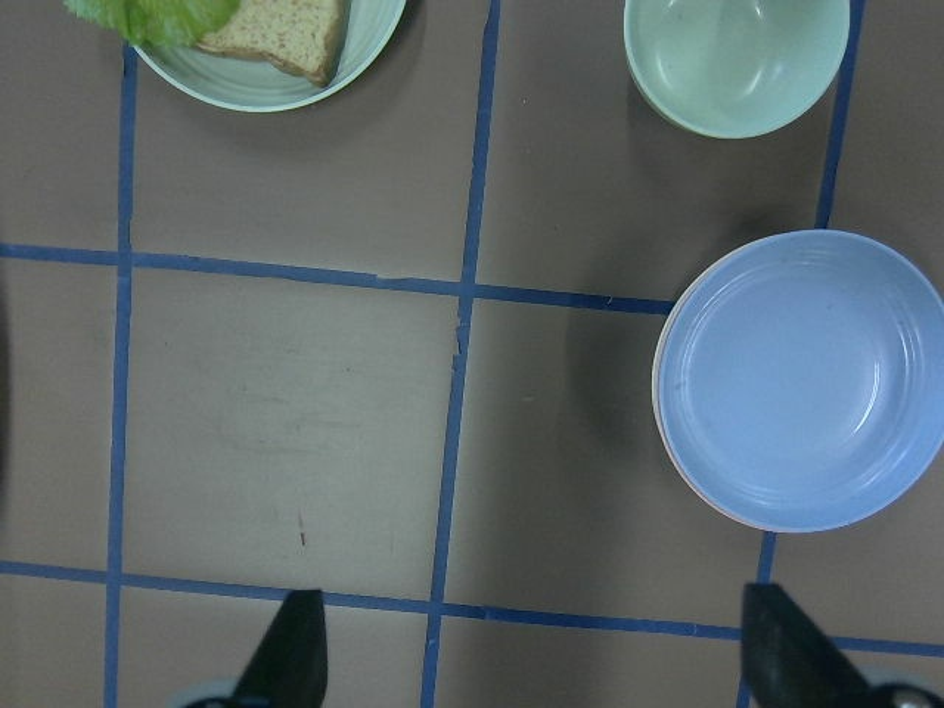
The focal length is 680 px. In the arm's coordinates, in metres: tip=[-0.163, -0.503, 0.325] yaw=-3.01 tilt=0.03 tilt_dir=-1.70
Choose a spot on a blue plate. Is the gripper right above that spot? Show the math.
Blue plate: at (798, 372)
Where the gripper would land: (493, 396)
Offset right in the image ≈ 0.219 m
Offset up in the image ≈ 0.013 m
Image right, in the arm's axes = (cos(yaw), sin(yaw)) = (cos(-3.01), sin(-3.01)) = (-0.991, -0.131)
Image up, in the arm's axes = (-sin(yaw), cos(yaw)) = (0.131, -0.991)
Move = offset right · image right + offset up · image up = 0.219 · (-0.991, -0.131) + 0.013 · (0.131, -0.991) = (-0.215, -0.042) m
Goal = tip + move = (-0.163, -0.503) + (-0.215, -0.042) = (-0.378, -0.545) m
Distance to move = √((-0.215)² + (-0.042)²) = 0.219 m
Lined up (within 0.02 m)? 0.219 ≥ 0.02, so no
